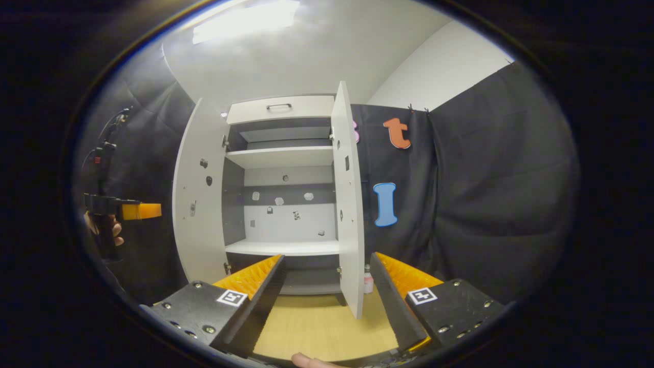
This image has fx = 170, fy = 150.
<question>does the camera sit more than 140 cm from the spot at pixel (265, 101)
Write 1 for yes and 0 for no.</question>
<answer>0</answer>
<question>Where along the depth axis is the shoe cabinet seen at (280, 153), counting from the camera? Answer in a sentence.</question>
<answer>Along the camera's viewing axis, the shoe cabinet seen at (280, 153) is 70.4 cm out.</answer>
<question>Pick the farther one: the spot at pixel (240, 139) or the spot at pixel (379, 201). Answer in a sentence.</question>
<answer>Given the spot at pixel (240, 139) and the spot at pixel (379, 201), the farther one from the lens is the spot at pixel (379, 201).</answer>
